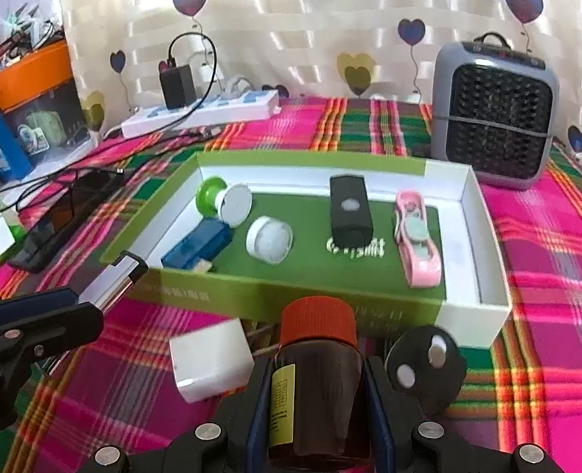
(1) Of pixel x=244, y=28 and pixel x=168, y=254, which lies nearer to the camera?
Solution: Should be pixel x=168, y=254.
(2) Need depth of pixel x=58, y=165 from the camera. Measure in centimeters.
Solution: 50 centimetres.
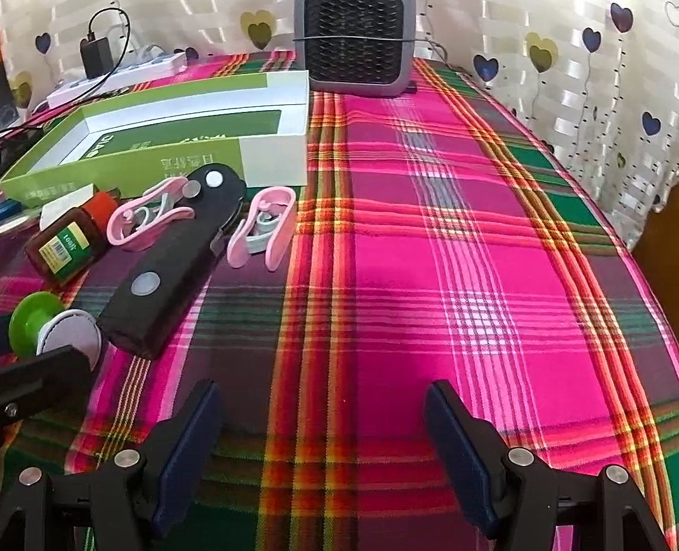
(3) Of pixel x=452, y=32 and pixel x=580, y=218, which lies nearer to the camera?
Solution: Should be pixel x=580, y=218.
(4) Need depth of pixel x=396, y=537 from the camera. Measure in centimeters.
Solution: 9 centimetres.
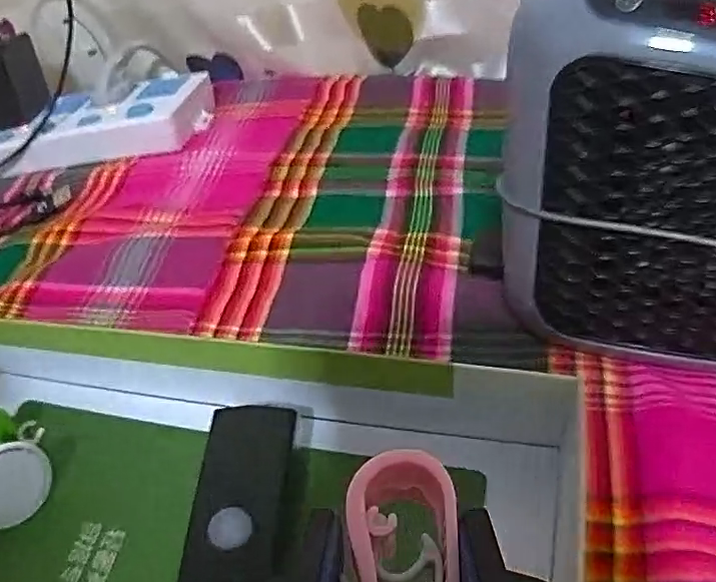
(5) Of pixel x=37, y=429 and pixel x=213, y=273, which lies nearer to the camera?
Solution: Should be pixel x=37, y=429.
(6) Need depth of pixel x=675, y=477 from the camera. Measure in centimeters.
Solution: 17 centimetres.
